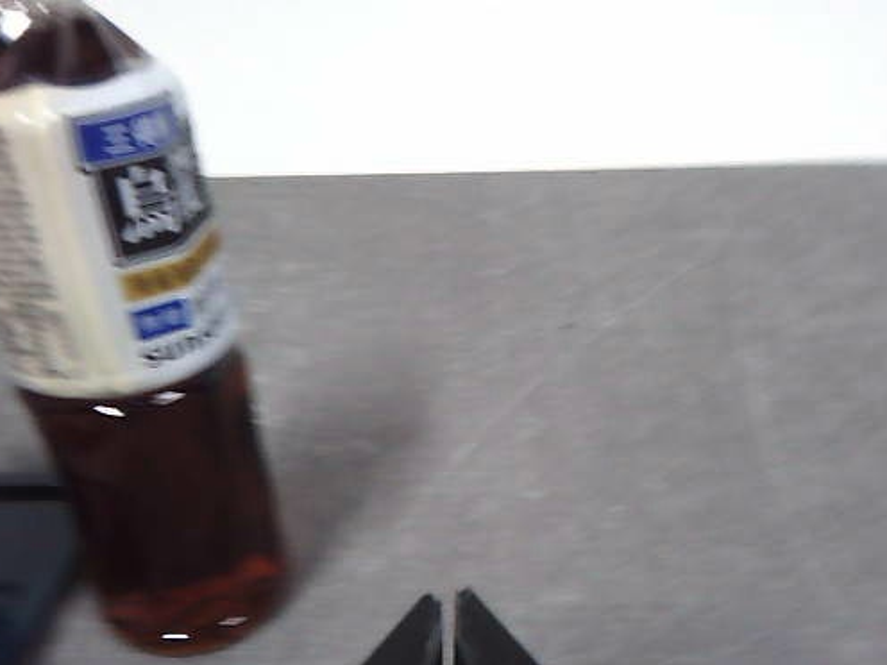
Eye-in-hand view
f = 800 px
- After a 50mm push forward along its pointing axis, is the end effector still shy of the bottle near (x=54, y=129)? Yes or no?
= yes
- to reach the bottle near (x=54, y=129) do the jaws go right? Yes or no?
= no
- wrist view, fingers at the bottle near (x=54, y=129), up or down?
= up
